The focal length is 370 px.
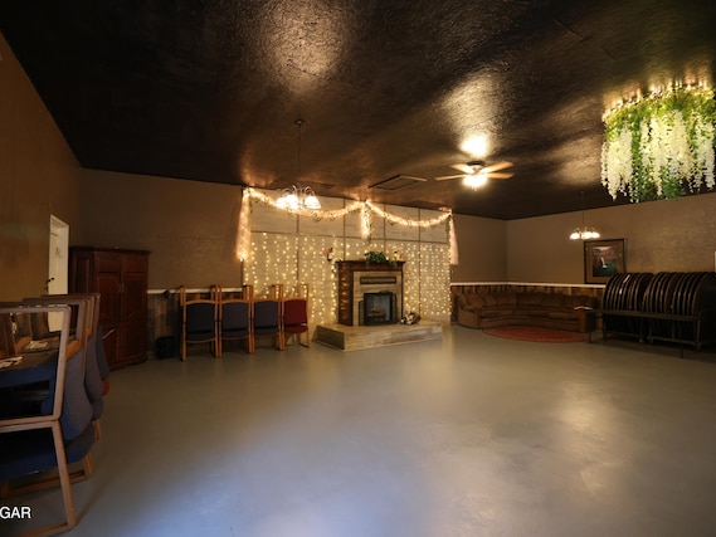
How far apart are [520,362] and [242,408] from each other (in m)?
4.07

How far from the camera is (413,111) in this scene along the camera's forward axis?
3.62m

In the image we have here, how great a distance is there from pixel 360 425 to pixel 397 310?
470 cm

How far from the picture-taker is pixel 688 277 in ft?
22.3

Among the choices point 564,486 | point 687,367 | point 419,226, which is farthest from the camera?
point 419,226

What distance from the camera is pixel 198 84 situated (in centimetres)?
302

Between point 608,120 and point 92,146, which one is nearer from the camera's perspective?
point 608,120

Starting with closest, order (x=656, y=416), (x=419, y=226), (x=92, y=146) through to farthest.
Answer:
(x=656, y=416) → (x=92, y=146) → (x=419, y=226)

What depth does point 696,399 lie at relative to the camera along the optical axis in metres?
4.14

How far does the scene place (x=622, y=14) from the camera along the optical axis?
7.65ft

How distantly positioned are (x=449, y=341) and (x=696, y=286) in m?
4.14

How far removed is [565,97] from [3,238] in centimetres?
462

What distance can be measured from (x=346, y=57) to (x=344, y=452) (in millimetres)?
2924

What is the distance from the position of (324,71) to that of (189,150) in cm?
259

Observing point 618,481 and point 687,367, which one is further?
point 687,367

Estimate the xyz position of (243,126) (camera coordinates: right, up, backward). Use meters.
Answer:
(-1.23, 1.52, -3.89)

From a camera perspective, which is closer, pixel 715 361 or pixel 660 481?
pixel 660 481

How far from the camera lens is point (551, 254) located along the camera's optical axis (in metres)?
9.96

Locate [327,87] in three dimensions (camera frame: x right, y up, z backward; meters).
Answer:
(-0.26, 1.52, -3.10)

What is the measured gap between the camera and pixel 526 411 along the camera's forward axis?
368cm

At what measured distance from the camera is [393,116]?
3718mm

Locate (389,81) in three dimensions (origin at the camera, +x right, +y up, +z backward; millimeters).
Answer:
(250, 1528, -3033)

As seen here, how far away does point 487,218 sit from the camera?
34.7ft
